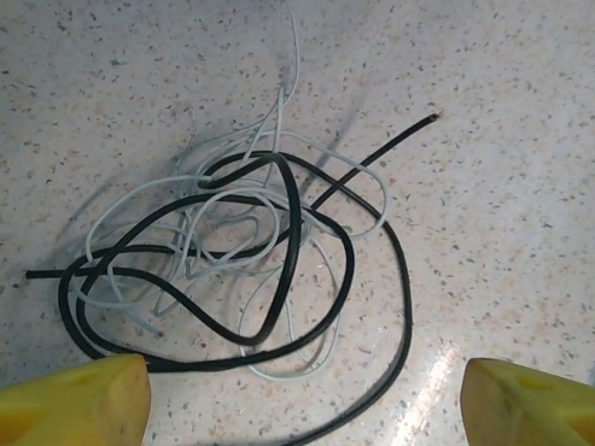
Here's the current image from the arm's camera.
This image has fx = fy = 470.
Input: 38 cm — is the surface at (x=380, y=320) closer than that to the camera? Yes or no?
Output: yes
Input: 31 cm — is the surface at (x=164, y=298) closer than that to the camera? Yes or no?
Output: yes
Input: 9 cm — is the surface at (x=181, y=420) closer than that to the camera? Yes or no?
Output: no
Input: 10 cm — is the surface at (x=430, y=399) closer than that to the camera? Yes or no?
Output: no
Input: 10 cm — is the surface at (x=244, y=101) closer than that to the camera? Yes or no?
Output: no
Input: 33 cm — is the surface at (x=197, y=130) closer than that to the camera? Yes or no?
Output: yes
